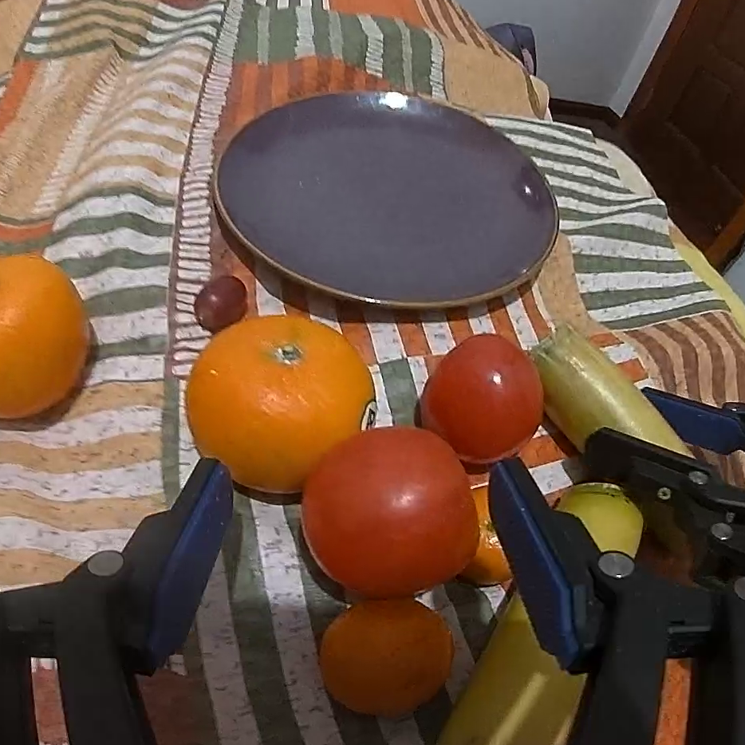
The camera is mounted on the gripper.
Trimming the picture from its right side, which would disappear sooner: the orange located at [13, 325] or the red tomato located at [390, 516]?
the red tomato

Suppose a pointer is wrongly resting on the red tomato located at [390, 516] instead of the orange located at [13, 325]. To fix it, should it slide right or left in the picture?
left

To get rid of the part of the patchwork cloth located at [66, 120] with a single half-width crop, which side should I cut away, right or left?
left

